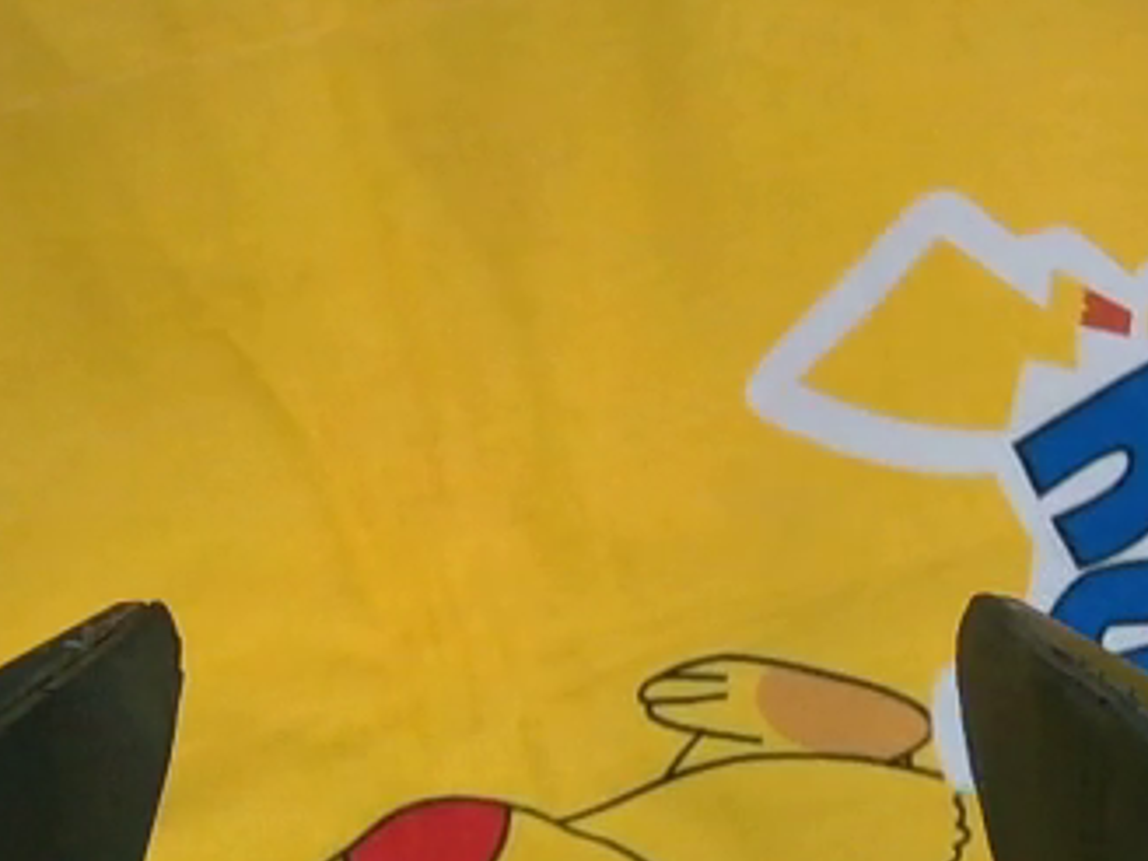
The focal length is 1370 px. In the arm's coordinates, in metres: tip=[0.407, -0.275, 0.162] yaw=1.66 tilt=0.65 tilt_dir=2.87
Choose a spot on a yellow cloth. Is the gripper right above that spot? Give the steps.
Yellow cloth: pixel (523, 222)
Going straight down, the gripper lands at: (392, 378)
Error right in the picture ≈ 0.028 m
Error up in the picture ≈ 0.031 m
Picture right, in the arm's axes = (cos(yaw), sin(yaw)) = (cos(1.66), sin(1.66)) = (-0.089, 0.996)
Picture up, in the arm's axes = (-sin(yaw), cos(yaw)) = (-0.996, -0.089)
Move = error right * picture right + error up * picture up = 0.028 * (-0.089, 0.996) + 0.031 * (-0.996, -0.089) = (-0.033, 0.025) m
Goal = tip + move = (0.407, -0.275) + (-0.033, 0.025) = (0.374, -0.250) m
Length of the move = sqrt((-0.033)^2 + 0.025^2) = 0.041 m
Lined up (within 0.02 m)? 0.041 >= 0.02, so no
